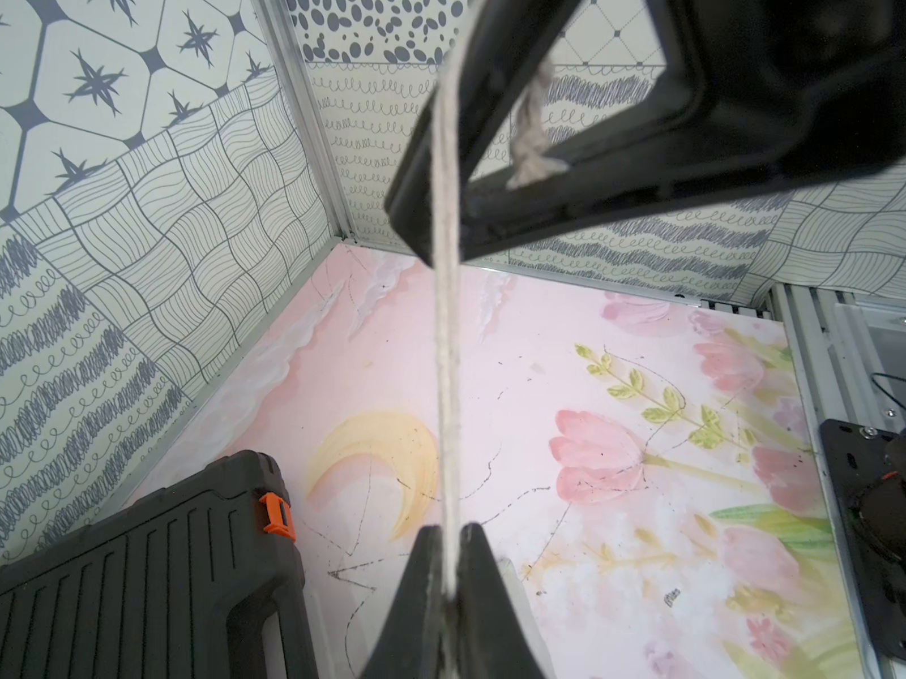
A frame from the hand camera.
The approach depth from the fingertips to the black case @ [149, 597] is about 5 in.
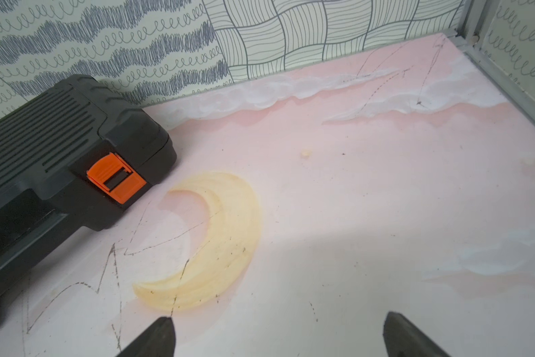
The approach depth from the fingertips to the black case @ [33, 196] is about 6 in.
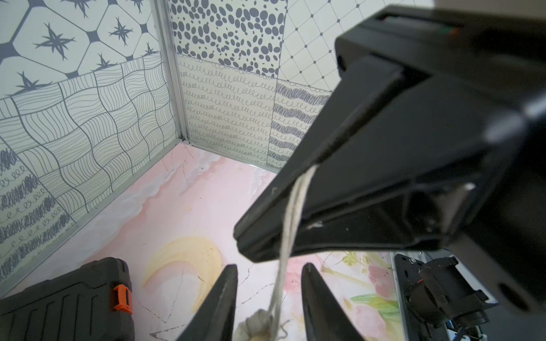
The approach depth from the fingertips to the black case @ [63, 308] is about 4 in.
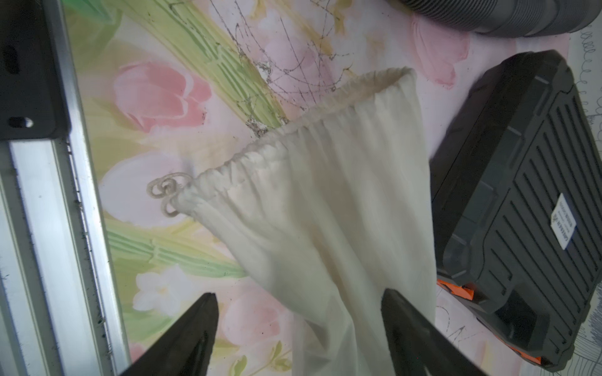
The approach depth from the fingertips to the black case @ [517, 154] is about 6 in.
